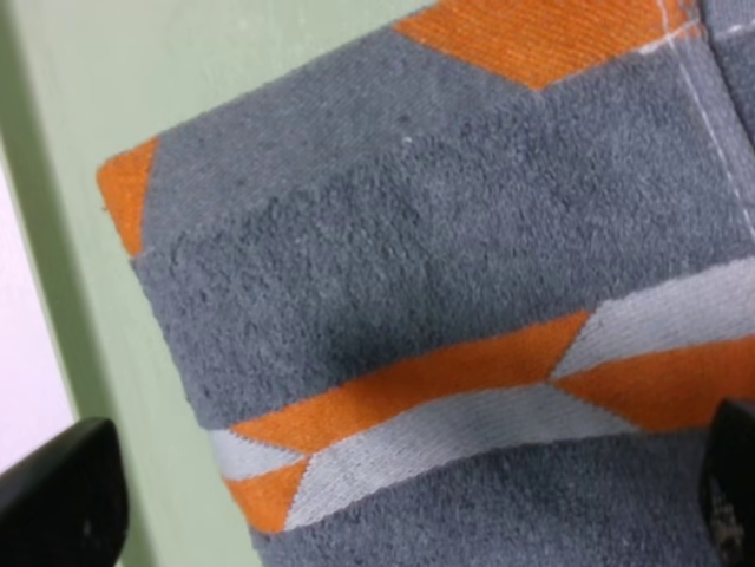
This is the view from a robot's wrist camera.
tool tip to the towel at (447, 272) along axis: 5.0 cm
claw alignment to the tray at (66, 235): left: 10.5 cm, up: 0.1 cm
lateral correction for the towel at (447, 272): right: 1.1 cm
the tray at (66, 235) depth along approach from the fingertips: 11.8 cm
